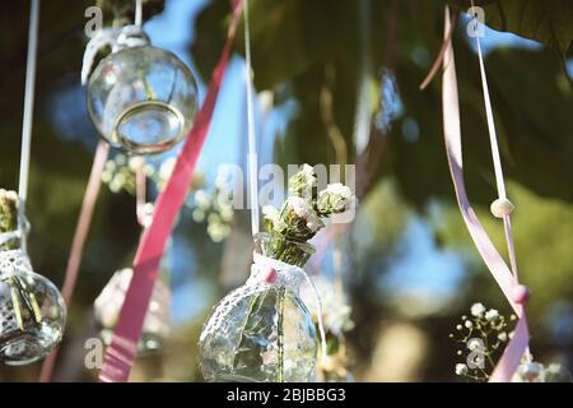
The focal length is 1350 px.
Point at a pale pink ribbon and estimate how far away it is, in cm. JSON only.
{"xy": [470, 214], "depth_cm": 93.5}
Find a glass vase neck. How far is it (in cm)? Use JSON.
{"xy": [283, 249], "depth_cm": 93.3}
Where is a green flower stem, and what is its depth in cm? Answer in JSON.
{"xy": [280, 334], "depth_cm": 89.6}
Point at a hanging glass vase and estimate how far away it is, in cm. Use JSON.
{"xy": [264, 321], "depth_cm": 89.9}
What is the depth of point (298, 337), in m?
0.903
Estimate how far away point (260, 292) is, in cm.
91.5
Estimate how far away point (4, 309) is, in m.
0.941
